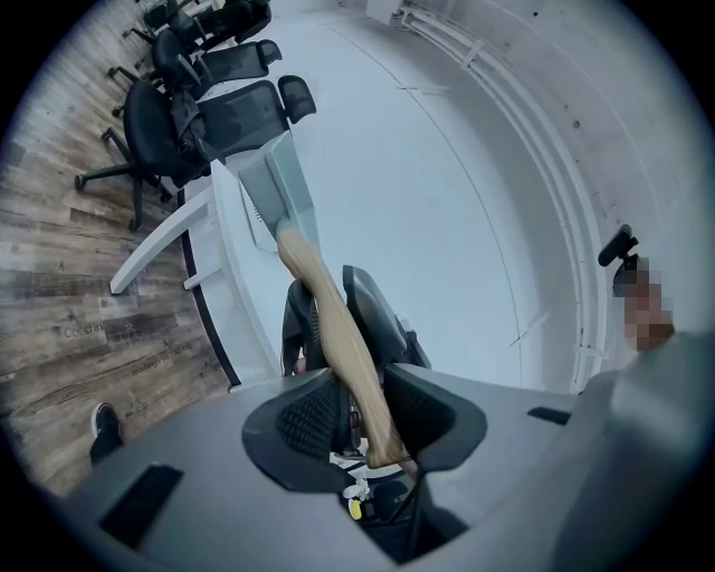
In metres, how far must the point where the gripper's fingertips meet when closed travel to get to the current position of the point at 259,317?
0.36

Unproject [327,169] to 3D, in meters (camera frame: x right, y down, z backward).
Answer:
(-0.205, -0.778, -0.981)

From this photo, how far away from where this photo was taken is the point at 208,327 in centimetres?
92.4

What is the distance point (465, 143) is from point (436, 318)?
157.8cm

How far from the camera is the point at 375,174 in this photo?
1.01 meters

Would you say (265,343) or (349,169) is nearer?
(265,343)

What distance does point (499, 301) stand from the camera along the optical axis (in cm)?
110.6

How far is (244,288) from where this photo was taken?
0.35 meters

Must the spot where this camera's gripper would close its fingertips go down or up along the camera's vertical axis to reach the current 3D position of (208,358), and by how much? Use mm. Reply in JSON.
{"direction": "down", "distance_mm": 428}

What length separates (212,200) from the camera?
35.0 cm

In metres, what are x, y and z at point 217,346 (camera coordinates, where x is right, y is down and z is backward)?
(-0.978, 0.422, -0.930)

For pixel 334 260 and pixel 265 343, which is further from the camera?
pixel 334 260

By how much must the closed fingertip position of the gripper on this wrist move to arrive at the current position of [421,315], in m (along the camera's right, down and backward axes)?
(0.393, 0.135, -0.920)

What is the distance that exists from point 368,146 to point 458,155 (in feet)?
2.57

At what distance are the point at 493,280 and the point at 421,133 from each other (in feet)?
4.35

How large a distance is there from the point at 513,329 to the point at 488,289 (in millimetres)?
480

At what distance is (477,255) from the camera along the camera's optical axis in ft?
3.56

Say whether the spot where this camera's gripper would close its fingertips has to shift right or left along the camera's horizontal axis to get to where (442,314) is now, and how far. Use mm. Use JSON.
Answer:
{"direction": "right", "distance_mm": 552}

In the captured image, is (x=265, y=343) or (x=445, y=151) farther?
(x=445, y=151)

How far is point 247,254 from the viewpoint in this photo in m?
0.41

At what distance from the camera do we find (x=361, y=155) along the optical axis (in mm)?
1004

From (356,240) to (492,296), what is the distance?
1096 millimetres

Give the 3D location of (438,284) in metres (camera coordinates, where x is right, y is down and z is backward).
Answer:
(0.523, -0.012, -1.046)

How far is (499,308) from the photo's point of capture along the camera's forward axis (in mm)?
1105

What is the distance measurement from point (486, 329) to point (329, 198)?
4.795ft
